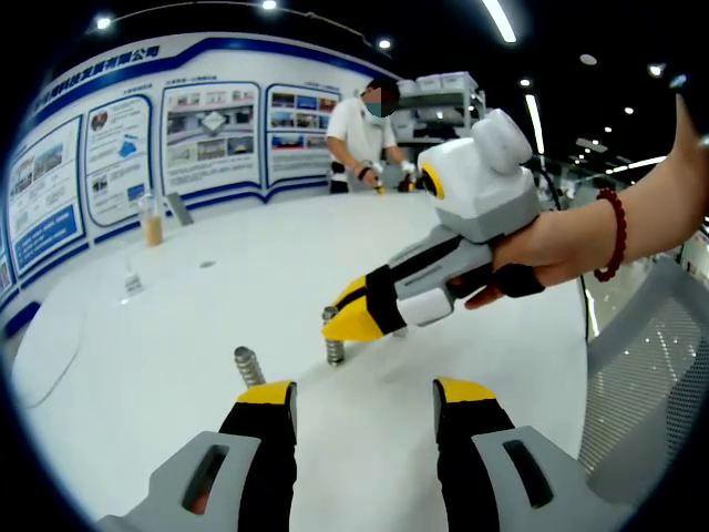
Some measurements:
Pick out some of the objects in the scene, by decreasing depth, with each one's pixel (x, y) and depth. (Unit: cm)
- white storage box: [400, 116], 241.0 cm
- white storage box: [402, 132], 232.9 cm
- white storage box: [407, 88], 199.5 cm
- white storage box: [432, 82], 182.9 cm

